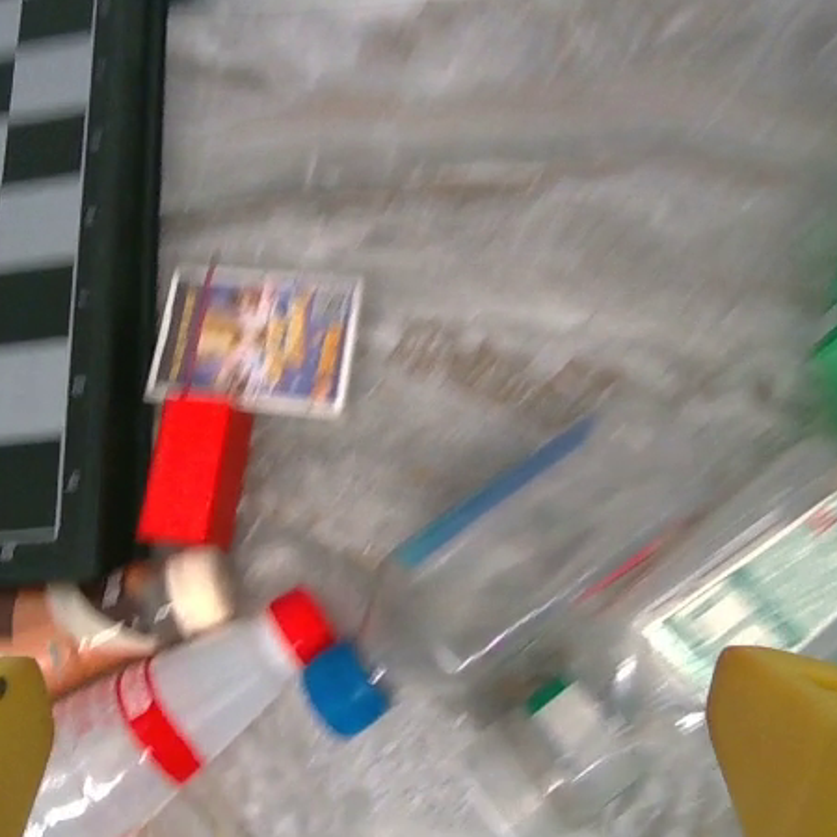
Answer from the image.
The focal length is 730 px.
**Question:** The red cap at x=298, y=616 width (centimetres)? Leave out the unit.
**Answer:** 1.7

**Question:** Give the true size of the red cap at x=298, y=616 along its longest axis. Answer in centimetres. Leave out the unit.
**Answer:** 2.6

